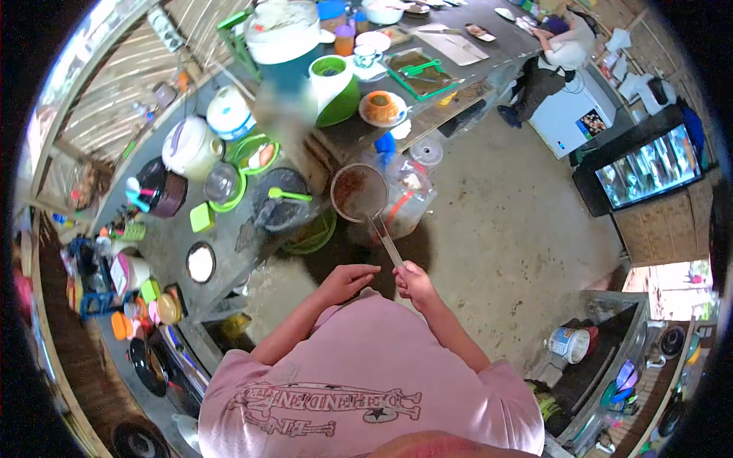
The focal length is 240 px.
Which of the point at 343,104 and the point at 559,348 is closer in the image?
the point at 343,104

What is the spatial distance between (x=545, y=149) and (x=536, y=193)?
566 millimetres

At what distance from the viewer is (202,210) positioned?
0.85 metres

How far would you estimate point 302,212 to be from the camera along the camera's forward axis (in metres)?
0.91

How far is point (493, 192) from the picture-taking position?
67.93 inches

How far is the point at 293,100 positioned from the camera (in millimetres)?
714

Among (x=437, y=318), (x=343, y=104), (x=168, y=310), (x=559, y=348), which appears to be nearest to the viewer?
(x=437, y=318)

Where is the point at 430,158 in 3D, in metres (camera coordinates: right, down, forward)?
(0.394, -0.515, 1.427)

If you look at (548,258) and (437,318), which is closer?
(437,318)

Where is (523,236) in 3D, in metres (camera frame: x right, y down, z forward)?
(1.329, -0.016, 1.722)

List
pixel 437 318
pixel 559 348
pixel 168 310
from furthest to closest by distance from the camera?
pixel 559 348
pixel 168 310
pixel 437 318

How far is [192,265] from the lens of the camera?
2.805 feet

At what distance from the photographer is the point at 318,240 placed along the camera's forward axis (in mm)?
1318

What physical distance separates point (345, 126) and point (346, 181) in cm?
23.9

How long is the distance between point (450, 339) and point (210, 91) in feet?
4.47

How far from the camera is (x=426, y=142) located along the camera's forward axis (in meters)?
1.50

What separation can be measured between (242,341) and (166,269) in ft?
2.60

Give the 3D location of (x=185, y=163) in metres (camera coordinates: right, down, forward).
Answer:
(-0.785, -0.317, 0.732)

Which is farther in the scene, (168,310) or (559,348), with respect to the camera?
(559,348)

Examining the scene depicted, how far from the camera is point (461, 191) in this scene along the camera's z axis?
1.69m

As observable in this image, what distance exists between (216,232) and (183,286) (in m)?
0.33

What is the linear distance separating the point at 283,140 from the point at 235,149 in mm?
232

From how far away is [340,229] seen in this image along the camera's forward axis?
1.55m
